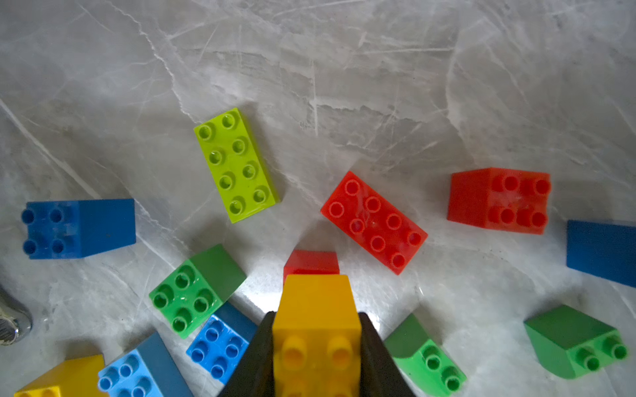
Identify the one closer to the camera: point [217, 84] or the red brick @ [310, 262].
the red brick @ [310, 262]
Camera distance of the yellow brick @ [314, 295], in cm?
9.9 cm
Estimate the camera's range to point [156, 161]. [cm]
16.5 cm
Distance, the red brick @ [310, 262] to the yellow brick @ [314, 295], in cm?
4.2 cm
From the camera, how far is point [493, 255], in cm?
15.9 cm
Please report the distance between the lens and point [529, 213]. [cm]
11.8 cm
